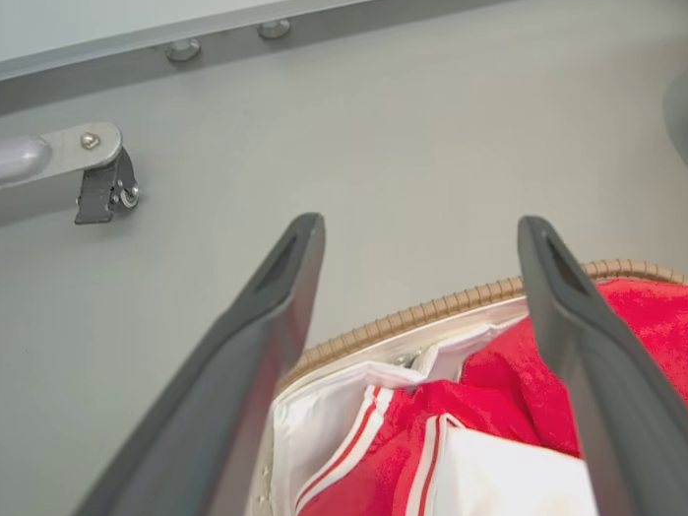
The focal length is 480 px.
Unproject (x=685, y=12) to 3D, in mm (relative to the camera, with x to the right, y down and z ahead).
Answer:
(444, -318, 534)

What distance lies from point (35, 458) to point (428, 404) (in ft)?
1.03

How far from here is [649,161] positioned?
1.491ft

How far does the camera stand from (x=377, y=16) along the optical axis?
56.1 centimetres

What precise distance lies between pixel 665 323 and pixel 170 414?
252 millimetres

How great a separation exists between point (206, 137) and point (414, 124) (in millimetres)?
219

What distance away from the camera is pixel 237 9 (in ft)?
1.53

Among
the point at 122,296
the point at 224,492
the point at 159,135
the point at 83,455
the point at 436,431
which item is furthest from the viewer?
the point at 159,135

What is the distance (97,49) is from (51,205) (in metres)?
0.16

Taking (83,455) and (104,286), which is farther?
(104,286)

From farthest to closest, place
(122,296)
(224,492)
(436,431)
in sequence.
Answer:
(122,296) > (436,431) > (224,492)

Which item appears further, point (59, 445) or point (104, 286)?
point (104, 286)

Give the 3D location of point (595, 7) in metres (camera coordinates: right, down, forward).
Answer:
(0.322, -0.321, 0.544)

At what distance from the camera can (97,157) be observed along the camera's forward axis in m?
0.42

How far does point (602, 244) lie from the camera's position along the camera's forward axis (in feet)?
1.39

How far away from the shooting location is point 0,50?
447 mm

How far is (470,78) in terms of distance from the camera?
514mm

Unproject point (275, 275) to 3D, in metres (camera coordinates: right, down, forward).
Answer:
(-0.012, 0.003, 0.093)

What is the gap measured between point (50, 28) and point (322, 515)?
461mm

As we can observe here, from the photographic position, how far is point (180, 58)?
21.73 inches

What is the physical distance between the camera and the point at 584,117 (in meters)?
0.48

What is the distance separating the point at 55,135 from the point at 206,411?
0.44m

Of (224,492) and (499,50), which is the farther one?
(499,50)
